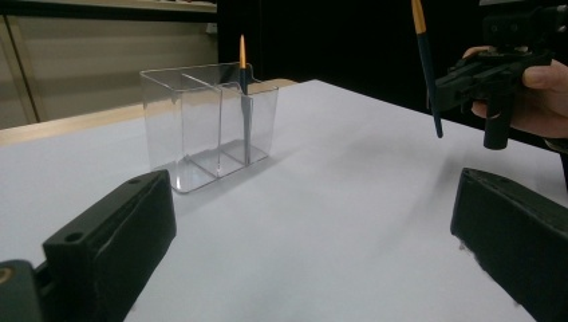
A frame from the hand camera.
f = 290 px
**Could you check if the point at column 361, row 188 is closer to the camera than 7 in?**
No

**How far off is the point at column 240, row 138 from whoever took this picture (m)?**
0.299 m

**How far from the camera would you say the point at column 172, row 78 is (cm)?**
26.6 cm

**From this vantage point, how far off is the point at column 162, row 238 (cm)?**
7.8 cm

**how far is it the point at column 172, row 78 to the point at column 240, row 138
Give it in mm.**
85 mm

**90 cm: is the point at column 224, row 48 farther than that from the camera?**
Yes

